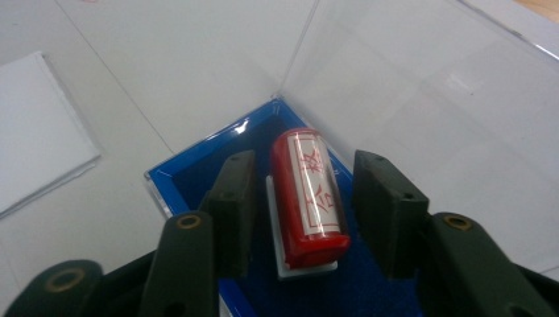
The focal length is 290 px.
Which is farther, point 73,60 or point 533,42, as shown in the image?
point 533,42

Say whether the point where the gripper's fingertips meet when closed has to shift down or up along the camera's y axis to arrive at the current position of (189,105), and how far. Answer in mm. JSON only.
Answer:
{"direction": "up", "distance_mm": 40}

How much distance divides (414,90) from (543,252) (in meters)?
0.115

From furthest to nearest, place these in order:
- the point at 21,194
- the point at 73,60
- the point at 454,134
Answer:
the point at 73,60 > the point at 454,134 > the point at 21,194

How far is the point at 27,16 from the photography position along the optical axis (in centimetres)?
22.1

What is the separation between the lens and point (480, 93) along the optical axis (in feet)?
0.641

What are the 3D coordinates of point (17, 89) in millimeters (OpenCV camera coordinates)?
(-168, -44, 184)

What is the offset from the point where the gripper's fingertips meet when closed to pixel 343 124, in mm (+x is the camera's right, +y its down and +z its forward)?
(31, -27, 67)

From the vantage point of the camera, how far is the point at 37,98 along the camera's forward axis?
180 millimetres

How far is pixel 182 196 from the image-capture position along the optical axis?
0.139m

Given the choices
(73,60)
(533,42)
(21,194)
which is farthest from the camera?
(533,42)

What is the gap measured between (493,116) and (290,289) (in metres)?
0.172

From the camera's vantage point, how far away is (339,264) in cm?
12.6

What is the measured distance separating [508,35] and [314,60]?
0.162 m

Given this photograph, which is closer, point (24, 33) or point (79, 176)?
point (79, 176)

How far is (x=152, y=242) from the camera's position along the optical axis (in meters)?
0.143

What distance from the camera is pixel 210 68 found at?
19.9 centimetres

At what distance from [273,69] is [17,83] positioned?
16.8 centimetres

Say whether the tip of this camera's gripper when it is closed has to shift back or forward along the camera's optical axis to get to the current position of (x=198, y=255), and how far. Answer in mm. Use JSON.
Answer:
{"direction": "back", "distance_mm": 54}

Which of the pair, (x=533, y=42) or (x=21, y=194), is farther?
(x=533, y=42)

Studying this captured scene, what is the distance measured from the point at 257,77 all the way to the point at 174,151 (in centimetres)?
7.5

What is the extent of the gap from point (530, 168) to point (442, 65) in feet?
0.288

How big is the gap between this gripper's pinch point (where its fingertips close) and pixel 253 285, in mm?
52

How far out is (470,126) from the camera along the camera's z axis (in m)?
0.182

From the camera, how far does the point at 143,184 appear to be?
15.8cm

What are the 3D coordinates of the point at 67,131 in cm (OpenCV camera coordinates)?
(-12.5, -1.6, 16.8)

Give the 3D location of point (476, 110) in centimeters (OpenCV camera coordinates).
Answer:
(13.1, -3.1, 18.8)
